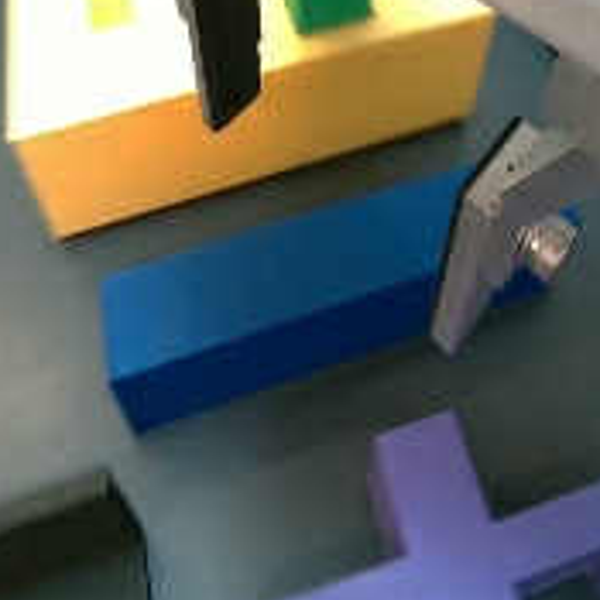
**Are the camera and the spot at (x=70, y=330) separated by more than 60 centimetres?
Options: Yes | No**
No

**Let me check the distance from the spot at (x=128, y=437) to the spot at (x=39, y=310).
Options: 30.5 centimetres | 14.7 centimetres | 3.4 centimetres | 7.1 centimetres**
7.1 centimetres

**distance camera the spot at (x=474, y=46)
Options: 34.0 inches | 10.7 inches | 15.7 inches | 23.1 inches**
10.7 inches

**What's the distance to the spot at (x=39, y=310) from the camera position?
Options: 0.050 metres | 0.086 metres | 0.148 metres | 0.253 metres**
0.253 metres

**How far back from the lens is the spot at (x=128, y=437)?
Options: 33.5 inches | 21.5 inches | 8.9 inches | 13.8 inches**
8.9 inches

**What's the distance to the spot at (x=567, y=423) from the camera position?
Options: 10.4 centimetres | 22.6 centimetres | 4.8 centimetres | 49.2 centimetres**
22.6 centimetres

